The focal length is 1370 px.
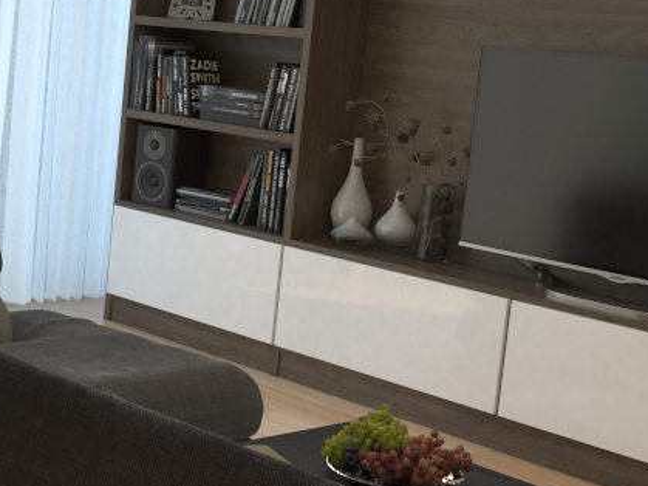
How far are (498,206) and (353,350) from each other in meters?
0.73

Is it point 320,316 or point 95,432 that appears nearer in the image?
point 95,432

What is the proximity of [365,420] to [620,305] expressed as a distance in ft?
5.60

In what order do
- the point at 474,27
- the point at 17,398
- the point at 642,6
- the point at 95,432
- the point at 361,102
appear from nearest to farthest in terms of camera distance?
the point at 95,432 → the point at 17,398 → the point at 642,6 → the point at 474,27 → the point at 361,102

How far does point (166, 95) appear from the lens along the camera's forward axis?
18.4 ft

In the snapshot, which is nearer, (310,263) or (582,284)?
(582,284)

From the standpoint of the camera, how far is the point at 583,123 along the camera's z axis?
4.55 m

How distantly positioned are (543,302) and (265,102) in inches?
55.5

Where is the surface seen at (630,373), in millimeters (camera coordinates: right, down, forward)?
(904, 388, 4259)

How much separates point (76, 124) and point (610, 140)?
252 centimetres

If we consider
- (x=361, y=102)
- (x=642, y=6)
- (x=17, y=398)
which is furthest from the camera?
(x=361, y=102)

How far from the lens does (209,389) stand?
3482 mm

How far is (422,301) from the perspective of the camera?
4.75m

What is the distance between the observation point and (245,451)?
35.4 inches

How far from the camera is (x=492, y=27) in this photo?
4.92 m

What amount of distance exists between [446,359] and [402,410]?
29 cm

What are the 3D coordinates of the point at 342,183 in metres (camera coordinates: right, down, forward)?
(0.07, -0.23, 5.34)

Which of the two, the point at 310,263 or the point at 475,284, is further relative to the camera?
the point at 310,263

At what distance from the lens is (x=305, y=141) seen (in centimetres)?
514

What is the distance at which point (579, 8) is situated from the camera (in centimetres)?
470

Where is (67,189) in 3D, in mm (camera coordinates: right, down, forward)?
(-1135, -236, 5998)

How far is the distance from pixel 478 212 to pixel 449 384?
60 centimetres

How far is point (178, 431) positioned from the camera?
0.93 m
